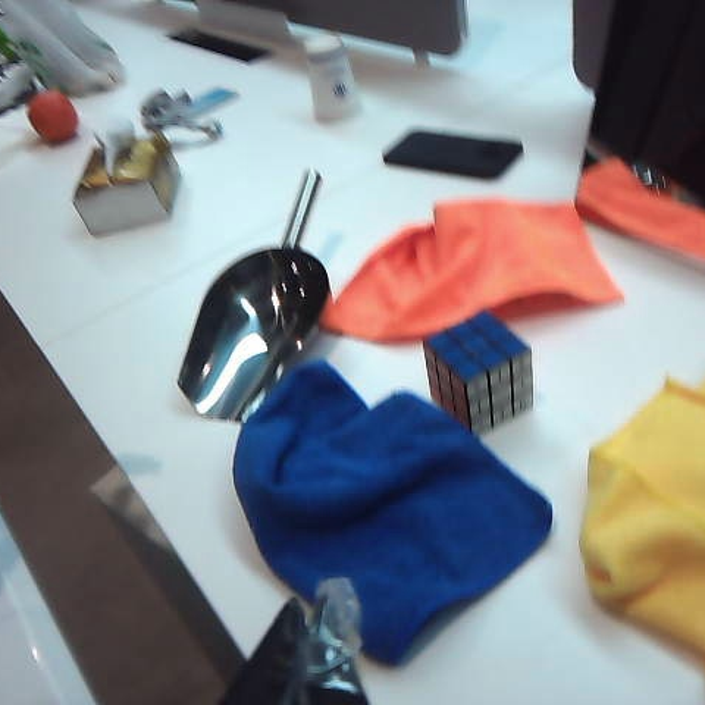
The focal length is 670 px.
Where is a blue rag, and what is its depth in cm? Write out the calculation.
Pixel: (379, 508)
Edge pixels: (297, 593), (451, 417)
Apparent size = sqrt((451 - 297)^2 + (593 - 417)^2) = 234 px
Physical size: about 15.2 cm
Distance = focal length * physical size / apparent size = 670 * 15.2 / 234 = 43.5 cm
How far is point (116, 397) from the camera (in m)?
0.596
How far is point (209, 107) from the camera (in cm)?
109.6
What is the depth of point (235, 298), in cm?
60.9
